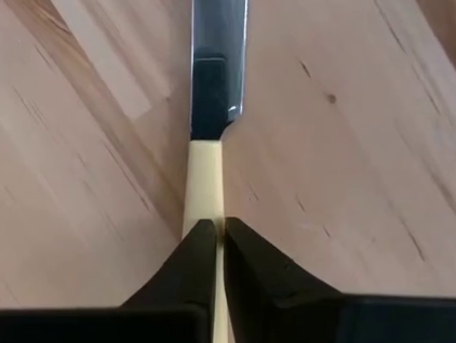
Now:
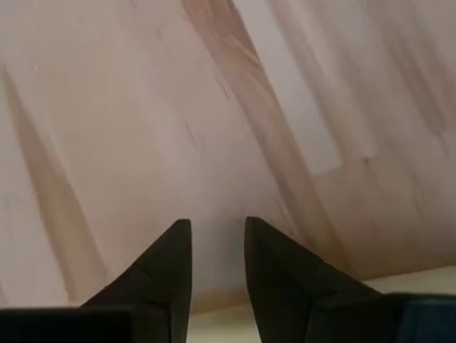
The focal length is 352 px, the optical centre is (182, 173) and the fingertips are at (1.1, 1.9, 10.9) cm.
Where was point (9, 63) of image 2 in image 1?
out of view
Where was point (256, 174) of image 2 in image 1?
[88, 134]
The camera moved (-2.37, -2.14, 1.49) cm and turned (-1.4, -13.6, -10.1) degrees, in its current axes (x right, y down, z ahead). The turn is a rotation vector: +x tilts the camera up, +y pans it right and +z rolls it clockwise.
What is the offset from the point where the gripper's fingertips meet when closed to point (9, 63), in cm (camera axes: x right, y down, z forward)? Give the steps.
Match in image 1: out of view, so can't triangulate
Estimated depth: about 15.6 cm
Right of the camera = (x - centre x) * depth / focal length = (9 - 182) * 15.6 / 352 = -7.7 cm
Down from the camera = (y - centre y) * depth / focal length = (63 - 173) * 15.6 / 352 = -4.9 cm
From the fingertips = (right, down, depth) - fingertips = (-7.7, -4.9, 15.6) - (1.1, 1.9, 10.9) = (-8.8, -6.8, 4.7) cm
Between the fingers? no
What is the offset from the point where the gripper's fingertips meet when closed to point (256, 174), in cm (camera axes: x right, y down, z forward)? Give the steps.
Match in image 1: (88, 134)
Lens distortion: small
Without the rotation = (88, 134) rotated by (1.4, 13.6, 10.1) degrees = (182, 118)
Parallax in x = 182 - 256 = -74 px
Pixels from centre = 182 - 182 = 0 px
Depth = (focal length * move right - pixels from centre * move ahead) / parallax = (352 * (-2.37) - 0 * 1.49) / (-74) = (-834.24 - 0) / (-74) = -834.24 / (-74) = 11.3 cm
Right of the camera = (x - centre x) * depth / focal length = (256 - 182) * 11.3 / 352 = 2.4 cm
Down from the camera = (y - centre y) * depth / focal length = (174 - 173) * 11.3 / 352 = 0.0 cm
From the fingertips = (right, down, depth) - fingertips = (2.4, 0.0, 11.3) - (1.1, 1.9, 10.9) = (1.3, -1.9, 0.4) cm
Between the fingers? maybe
